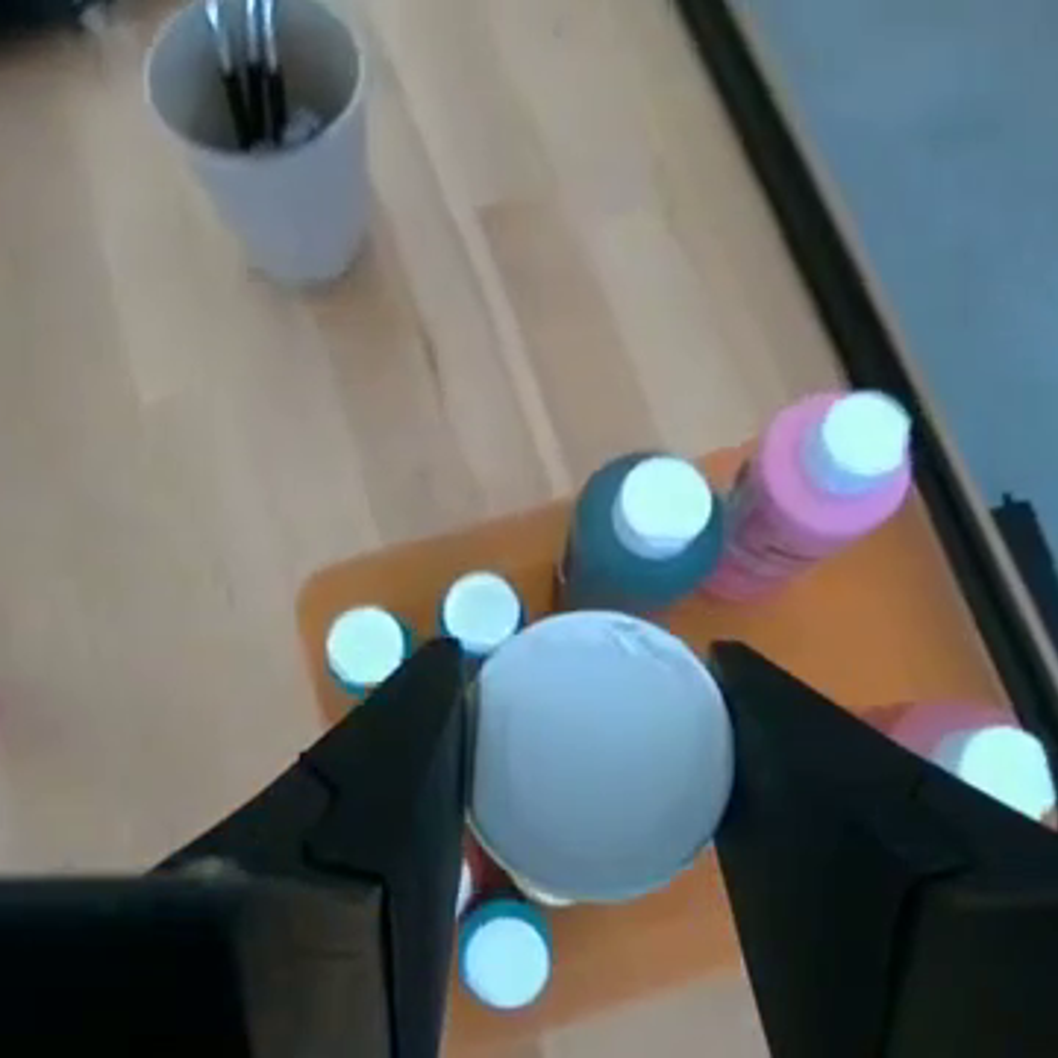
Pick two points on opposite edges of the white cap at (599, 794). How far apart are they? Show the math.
Real size ≈ 2.8 cm
Opposite edges: (599, 612), (599, 903)
Apparent size = 903 - 612 = 291 px
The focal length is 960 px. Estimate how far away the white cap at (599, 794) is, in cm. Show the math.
Depth = focal length × real size / apparent size = 960 × 2.8 / 291 = 9.2 cm
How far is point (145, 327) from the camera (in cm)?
47.5
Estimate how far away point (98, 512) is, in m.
0.450
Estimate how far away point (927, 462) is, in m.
0.455
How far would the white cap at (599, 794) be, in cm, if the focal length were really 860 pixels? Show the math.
Depth = focal length × real size / apparent size = 860 × 2.8 / 291 = 8.3 cm
